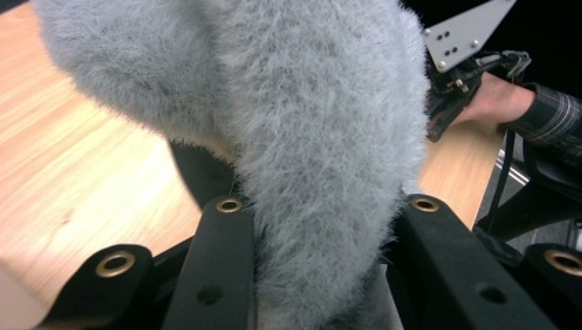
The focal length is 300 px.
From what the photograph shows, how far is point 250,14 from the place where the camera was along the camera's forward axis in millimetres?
72

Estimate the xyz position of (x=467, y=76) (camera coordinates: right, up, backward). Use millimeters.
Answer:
(185, 93, -311)

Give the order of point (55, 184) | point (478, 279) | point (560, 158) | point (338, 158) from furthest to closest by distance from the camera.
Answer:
point (560, 158) → point (55, 184) → point (338, 158) → point (478, 279)

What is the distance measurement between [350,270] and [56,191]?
0.316m

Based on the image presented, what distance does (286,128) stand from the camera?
7.3 centimetres

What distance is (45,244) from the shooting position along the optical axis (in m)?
0.262

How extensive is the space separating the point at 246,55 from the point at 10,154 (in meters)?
0.337

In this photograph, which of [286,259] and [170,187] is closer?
[286,259]

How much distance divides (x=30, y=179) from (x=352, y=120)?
336mm

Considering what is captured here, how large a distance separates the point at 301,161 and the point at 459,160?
407 mm

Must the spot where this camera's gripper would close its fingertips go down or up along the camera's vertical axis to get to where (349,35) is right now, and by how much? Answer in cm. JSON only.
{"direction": "up", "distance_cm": 3.4}

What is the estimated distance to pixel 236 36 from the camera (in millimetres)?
74

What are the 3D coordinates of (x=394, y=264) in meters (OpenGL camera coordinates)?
(0.027, -0.026, -0.078)

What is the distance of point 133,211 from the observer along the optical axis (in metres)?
0.290

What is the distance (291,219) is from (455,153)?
41.0 cm

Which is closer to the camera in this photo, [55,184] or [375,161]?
[375,161]

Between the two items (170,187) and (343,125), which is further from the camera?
(170,187)

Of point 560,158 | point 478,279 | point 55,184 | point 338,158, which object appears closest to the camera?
point 478,279

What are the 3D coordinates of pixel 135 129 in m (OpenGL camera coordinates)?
(-0.170, 0.039, -0.324)

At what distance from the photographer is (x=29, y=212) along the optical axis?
0.270 metres

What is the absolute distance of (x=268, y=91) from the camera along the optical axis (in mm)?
74

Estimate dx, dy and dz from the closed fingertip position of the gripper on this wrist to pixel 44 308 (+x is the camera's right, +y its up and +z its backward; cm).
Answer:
(-21.2, -11.6, -13.2)

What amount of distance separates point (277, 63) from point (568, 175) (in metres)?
0.502

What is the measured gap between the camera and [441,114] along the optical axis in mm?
339

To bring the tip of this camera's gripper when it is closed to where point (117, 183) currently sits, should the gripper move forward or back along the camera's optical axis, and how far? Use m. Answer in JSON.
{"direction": "forward", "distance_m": 0.185}

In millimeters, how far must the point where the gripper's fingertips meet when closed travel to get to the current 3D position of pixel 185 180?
236

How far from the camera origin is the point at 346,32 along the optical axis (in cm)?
7.2
